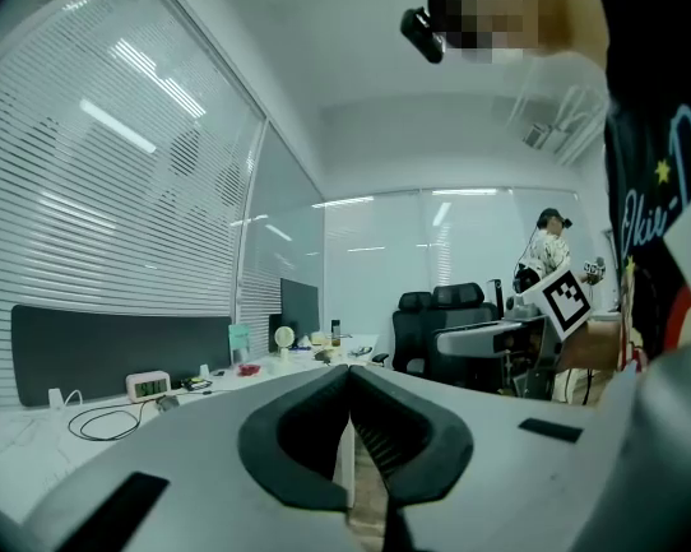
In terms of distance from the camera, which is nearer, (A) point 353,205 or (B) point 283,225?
(B) point 283,225

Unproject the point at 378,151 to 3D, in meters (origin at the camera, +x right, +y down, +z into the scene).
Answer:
(0.439, -1.682, 2.297)

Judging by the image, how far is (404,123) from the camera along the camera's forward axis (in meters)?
2.24

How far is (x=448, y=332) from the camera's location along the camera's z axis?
8.86 inches

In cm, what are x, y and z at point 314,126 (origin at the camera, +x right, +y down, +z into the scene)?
(-39.9, -192.6, 209.0)

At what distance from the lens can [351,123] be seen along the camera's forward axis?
241.8 cm

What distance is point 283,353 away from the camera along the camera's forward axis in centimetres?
80.0

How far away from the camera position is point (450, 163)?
2074 millimetres

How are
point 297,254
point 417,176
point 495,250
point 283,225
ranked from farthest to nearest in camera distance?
point 417,176 > point 495,250 > point 297,254 > point 283,225

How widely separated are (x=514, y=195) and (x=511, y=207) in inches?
7.57

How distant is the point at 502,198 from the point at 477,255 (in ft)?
2.93

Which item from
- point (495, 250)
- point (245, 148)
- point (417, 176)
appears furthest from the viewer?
point (417, 176)

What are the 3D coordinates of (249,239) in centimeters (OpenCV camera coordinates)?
(-56.2, -21.6, 104.3)

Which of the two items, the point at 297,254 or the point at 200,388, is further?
the point at 297,254

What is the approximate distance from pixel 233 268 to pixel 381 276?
5.059 feet

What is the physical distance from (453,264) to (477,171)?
51.51 inches

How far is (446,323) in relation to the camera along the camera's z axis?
1.21m

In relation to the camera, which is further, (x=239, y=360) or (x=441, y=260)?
(x=441, y=260)

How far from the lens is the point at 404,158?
2.21m

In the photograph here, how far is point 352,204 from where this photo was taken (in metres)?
2.32

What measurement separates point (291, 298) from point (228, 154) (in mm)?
936

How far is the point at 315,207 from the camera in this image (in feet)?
6.92

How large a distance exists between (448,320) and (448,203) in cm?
153.9
